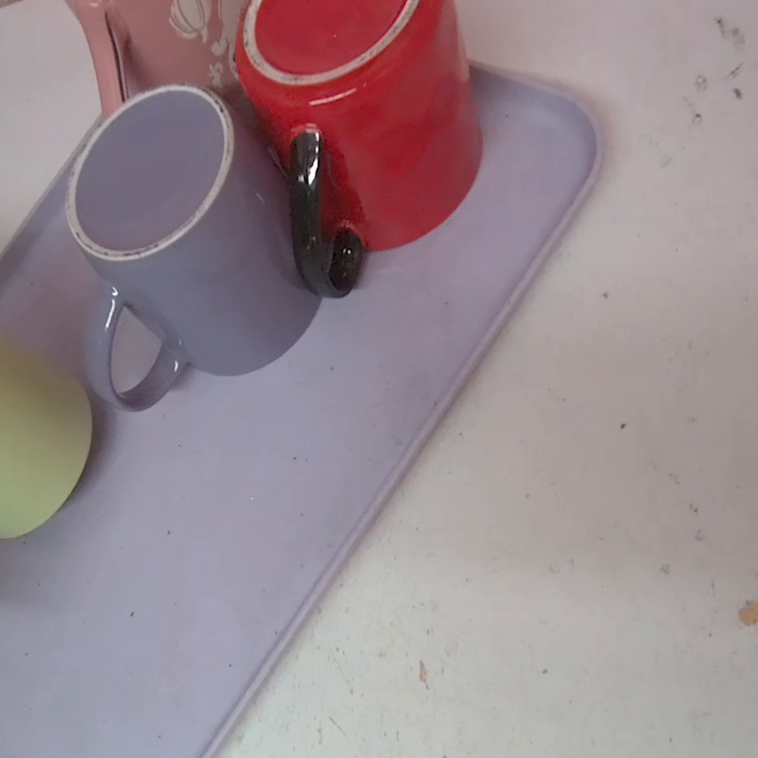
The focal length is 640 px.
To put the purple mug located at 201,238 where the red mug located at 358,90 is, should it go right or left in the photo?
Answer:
Right
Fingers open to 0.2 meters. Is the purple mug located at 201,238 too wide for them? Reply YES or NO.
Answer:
NO
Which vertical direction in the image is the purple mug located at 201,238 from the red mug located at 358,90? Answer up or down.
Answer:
Down
